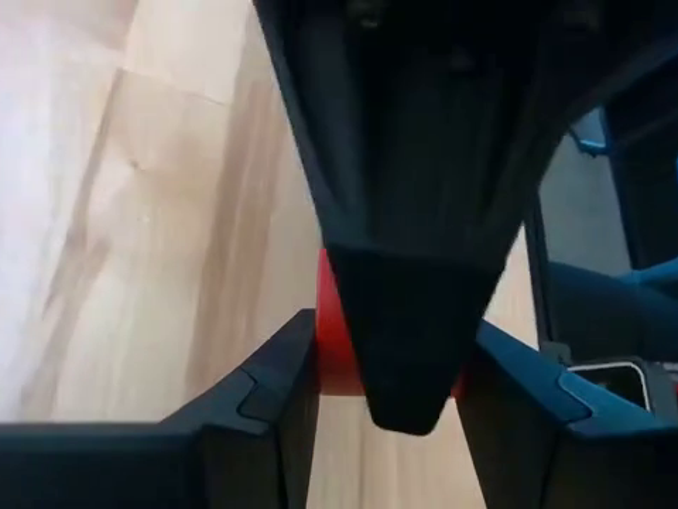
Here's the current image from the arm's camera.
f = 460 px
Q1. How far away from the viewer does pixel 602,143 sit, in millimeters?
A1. ~2331 mm.

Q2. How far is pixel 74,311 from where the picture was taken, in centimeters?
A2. ~15.0 cm.

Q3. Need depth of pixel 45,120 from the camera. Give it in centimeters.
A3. ~16.6 cm.

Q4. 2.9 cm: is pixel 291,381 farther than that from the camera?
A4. Yes.

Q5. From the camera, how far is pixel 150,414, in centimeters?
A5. ~15.0 cm.

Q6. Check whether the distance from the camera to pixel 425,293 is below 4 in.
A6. Yes.

